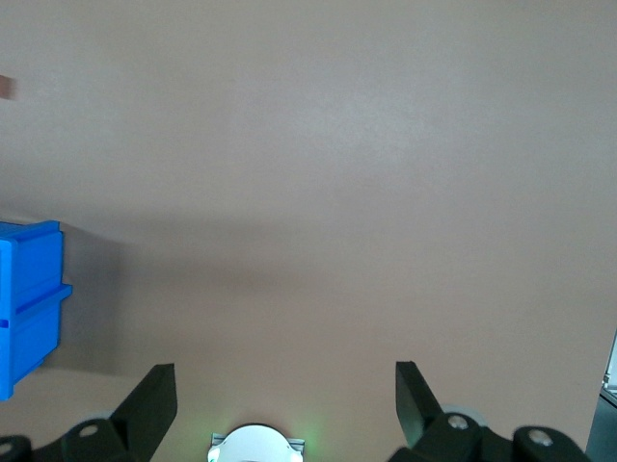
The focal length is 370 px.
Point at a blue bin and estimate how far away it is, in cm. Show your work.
Location: (33, 291)
Endpoints: (36, 224), (36, 367)
Apparent size = 367 − 224 = 143 px
Real size ≈ 24.1 cm
Distance = focal length × real size / apparent size = 370 × 24.1 / 143 = 62.4 cm
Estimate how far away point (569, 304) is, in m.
0.700
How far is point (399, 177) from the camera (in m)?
0.651
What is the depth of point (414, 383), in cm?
12.7
